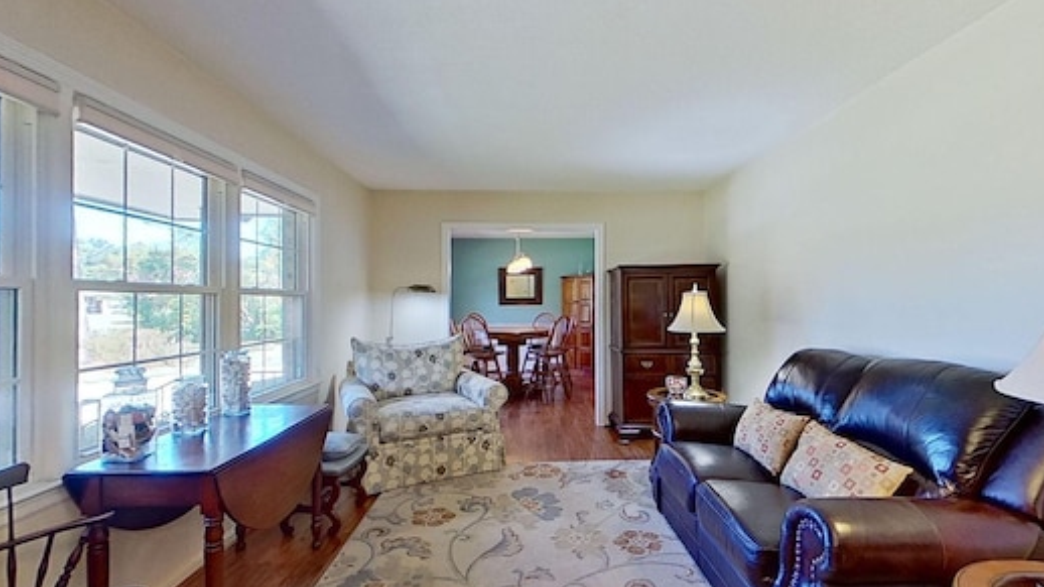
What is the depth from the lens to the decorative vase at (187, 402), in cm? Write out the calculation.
Edge pixels: (190, 377), (190, 435)
Real span across the view: about 23.4 cm
Apparent span = 435 - 377 = 58 px
Focal length: about 570 px
Distance from the camera = focal length * real span / apparent span = 570 * 23.4 / 58 = 230.0 cm
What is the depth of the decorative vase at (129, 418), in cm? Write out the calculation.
Edge pixels: (129, 364), (129, 461)
Real span across the view: about 33.2 cm
Apparent span = 461 - 364 = 97 px
Distance from the camera = focal length * real span / apparent span = 570 * 33.2 / 97 = 195.1 cm
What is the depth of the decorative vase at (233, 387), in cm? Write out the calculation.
Edge pixels: (235, 349), (235, 416)
Real span across the view: about 31.1 cm
Apparent span = 416 - 349 = 67 px
Distance from the camera = focal length * real span / apparent span = 570 * 31.1 / 67 = 264.6 cm
